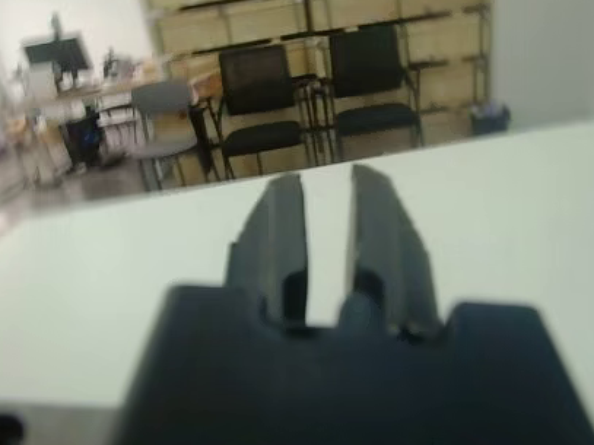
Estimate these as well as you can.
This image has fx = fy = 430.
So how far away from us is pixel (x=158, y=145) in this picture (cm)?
Maybe 239.2 cm.
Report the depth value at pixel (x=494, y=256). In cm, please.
Roughly 35.5 cm from the viewpoint.
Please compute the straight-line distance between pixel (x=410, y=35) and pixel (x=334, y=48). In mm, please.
About 556 mm apart.
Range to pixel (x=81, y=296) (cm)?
Pixel (x=81, y=296) sits about 42.8 cm away.
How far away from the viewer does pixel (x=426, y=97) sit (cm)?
Looks like 285.2 cm.
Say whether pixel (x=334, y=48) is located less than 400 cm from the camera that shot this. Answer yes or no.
yes
